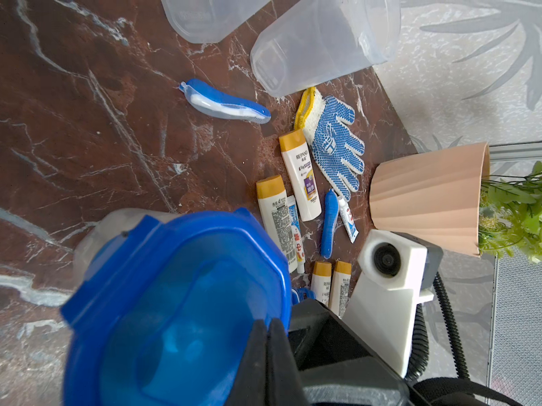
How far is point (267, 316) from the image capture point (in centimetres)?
10.5

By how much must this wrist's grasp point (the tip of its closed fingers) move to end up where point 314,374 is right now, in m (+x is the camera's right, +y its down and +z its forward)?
(0.023, 0.028, 0.016)

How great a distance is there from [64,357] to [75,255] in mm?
70

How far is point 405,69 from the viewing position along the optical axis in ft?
1.737

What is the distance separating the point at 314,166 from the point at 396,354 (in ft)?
0.866

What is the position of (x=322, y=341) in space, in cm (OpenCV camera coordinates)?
(3.8, 9.5, 16.7)

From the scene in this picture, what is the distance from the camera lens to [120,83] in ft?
0.593

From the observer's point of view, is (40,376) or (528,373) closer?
(40,376)

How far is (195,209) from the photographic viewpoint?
0.232 m

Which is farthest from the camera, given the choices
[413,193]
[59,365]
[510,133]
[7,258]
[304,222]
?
[510,133]

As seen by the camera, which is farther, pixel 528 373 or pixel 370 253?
pixel 528 373

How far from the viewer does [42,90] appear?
0.493 ft

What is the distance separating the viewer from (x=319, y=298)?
35.3 cm

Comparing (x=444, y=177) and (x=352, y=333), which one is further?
(x=444, y=177)

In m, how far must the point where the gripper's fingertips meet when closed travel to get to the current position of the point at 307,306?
0.081

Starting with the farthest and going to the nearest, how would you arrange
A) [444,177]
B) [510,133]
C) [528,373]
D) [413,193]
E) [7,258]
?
[510,133], [528,373], [413,193], [444,177], [7,258]

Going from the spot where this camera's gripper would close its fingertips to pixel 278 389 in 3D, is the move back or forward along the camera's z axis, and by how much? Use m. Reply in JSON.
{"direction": "back", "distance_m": 0.034}

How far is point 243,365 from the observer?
0.070 meters

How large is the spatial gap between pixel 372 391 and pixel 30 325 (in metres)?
0.218

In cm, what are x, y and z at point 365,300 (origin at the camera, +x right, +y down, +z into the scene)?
(7.0, 6.8, 17.0)

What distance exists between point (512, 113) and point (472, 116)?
7.4 centimetres

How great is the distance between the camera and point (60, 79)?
0.156 m

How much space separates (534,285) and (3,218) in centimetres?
94.7

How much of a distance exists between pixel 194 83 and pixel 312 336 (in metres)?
0.225

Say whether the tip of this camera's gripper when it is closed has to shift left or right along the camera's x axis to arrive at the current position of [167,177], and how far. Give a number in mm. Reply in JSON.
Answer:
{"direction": "left", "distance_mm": 95}

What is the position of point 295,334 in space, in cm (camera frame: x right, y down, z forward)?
(1.8, 8.8, 16.3)

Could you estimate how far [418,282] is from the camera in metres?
0.145
